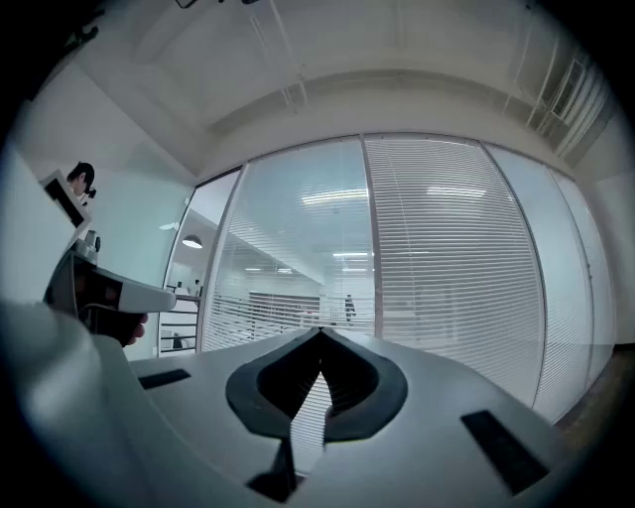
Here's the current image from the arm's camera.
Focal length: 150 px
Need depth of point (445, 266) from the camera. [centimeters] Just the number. 46.2
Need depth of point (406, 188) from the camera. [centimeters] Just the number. 59.6
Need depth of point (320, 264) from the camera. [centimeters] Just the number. 61.3
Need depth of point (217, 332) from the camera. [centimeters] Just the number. 63.4
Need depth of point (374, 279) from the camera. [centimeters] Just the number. 53.1
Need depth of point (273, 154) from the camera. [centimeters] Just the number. 90.8
